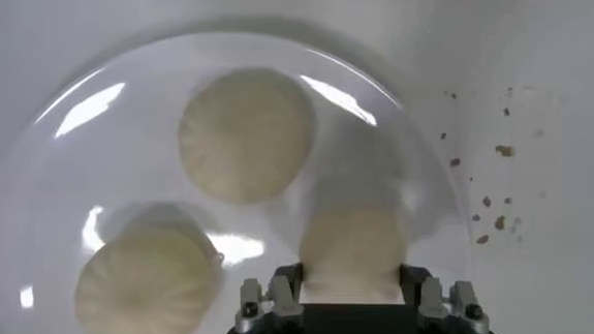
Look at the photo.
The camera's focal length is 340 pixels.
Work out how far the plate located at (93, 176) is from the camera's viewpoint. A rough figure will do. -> around 22 cm
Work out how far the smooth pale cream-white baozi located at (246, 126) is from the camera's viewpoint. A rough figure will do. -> around 22 cm
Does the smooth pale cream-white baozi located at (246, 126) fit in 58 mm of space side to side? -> no
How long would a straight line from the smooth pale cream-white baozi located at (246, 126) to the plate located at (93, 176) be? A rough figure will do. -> around 11 cm
